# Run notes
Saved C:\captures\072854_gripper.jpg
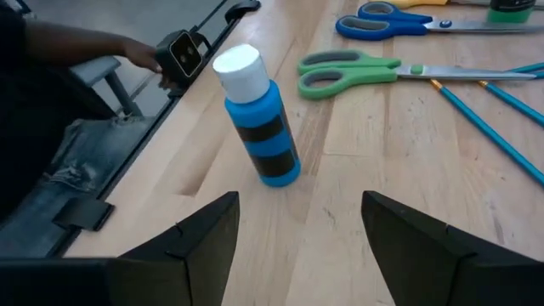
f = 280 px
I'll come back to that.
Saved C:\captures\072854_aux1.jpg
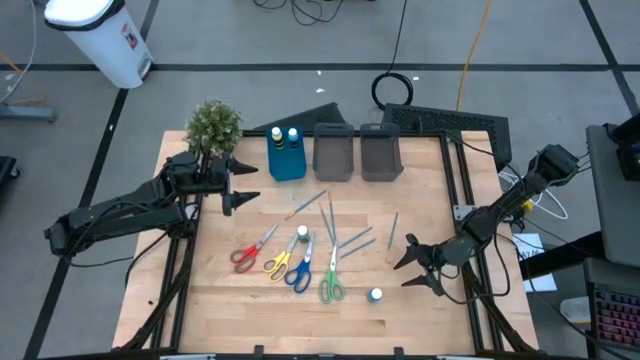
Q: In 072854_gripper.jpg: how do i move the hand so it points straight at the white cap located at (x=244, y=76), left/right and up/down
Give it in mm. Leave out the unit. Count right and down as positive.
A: (-26, -43)
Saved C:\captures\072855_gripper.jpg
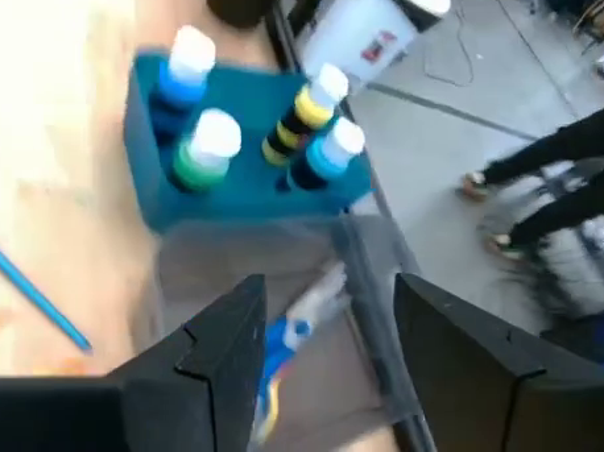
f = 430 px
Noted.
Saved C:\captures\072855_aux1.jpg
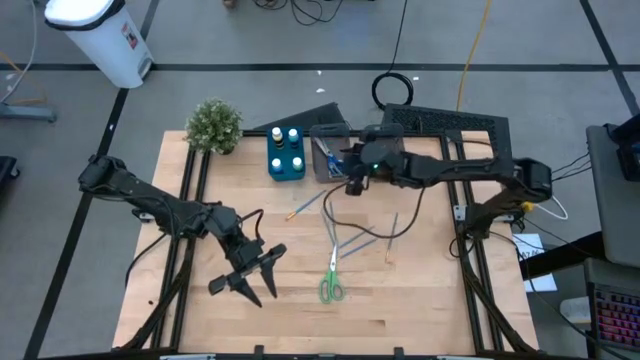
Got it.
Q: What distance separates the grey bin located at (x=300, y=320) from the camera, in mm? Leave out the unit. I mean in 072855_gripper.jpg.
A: 325
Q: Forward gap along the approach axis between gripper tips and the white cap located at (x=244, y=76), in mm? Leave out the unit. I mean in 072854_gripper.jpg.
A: 55
